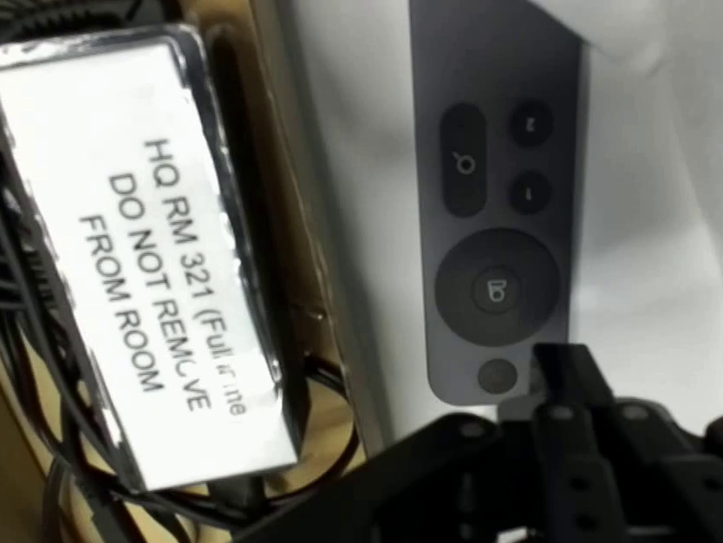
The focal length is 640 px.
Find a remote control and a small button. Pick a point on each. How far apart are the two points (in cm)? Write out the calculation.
Remote control: at (500, 204), depth ≈ 18.8 cm
Small button: at (498, 377), depth ≈ 20.9 cm
Gap in the image plane ≈ 5.3 cm
Depth gap = 20.9 − 18.8 = 2.1 cm
Straight-line distance = √(gap in the image plane² + depth gap²) = √(5.3² + 2.1²) = 5.7 cm
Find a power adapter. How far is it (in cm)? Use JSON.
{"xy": [143, 261], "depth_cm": 14.3}
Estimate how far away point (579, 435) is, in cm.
11.9
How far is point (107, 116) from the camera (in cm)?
13.2
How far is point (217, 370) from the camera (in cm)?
15.5
